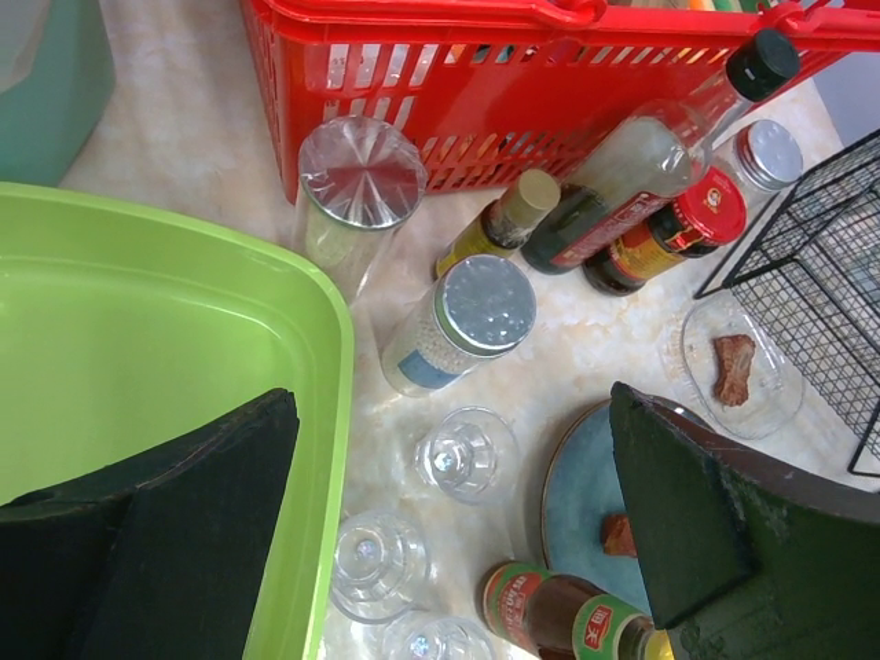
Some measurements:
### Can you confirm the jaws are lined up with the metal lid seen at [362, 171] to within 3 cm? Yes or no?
no

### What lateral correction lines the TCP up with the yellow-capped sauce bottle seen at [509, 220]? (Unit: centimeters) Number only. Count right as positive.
+3.7

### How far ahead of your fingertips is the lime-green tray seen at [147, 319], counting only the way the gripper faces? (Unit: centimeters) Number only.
16.0

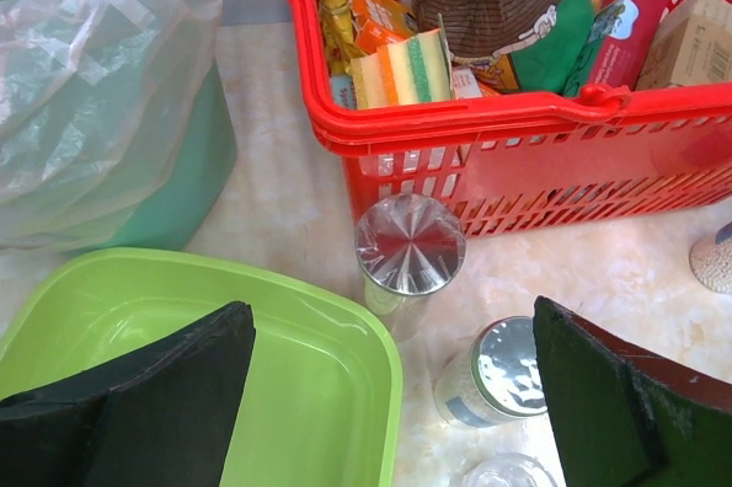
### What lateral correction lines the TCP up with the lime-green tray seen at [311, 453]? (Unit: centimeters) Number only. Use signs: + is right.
-6.2

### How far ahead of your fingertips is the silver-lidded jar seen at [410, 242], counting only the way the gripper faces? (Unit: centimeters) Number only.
11.2

